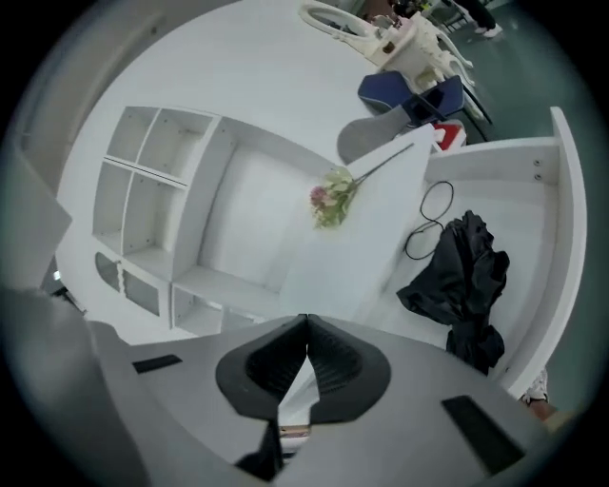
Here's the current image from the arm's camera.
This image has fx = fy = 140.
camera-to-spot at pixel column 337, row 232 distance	0.403 m
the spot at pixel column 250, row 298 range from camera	0.657 m
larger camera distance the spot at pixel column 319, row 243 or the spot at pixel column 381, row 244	the spot at pixel column 319, row 243
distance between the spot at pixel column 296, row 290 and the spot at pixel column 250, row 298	0.267 m
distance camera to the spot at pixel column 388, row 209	0.245 m
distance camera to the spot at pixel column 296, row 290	0.558 m
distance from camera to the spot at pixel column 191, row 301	0.702 m
